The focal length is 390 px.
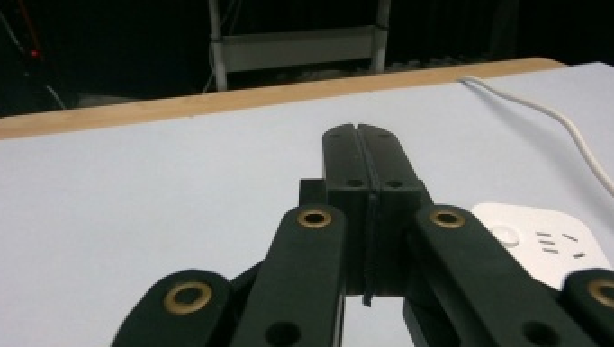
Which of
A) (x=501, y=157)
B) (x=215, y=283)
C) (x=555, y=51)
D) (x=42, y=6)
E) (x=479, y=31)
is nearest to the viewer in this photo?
(x=215, y=283)

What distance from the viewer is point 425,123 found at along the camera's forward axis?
0.396m

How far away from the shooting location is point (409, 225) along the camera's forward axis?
0.080 m

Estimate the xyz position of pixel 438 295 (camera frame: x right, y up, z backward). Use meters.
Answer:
(0.023, -0.021, -0.066)

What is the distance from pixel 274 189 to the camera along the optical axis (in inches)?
11.75

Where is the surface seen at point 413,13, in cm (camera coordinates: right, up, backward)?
(63.6, 95.7, -230.3)

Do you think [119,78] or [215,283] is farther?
[119,78]

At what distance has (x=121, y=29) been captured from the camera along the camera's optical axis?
1763mm

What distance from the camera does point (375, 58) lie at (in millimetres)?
1928

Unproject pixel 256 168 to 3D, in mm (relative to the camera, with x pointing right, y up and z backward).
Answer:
(-41, 4, -324)

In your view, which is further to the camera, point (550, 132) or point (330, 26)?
point (330, 26)

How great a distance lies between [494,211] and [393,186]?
0.565ft

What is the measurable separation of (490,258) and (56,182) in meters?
0.325

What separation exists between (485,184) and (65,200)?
12.42 inches

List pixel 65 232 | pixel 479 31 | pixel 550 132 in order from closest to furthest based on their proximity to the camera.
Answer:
pixel 65 232
pixel 550 132
pixel 479 31

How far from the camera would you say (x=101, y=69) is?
1.835 metres

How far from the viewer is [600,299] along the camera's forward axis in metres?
0.056

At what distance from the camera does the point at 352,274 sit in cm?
8.8

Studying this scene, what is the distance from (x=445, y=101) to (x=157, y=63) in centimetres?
171.4

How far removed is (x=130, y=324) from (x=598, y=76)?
66.3 cm

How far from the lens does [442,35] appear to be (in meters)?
2.406

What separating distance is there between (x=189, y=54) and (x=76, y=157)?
1.648 meters

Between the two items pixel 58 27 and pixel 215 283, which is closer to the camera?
pixel 215 283
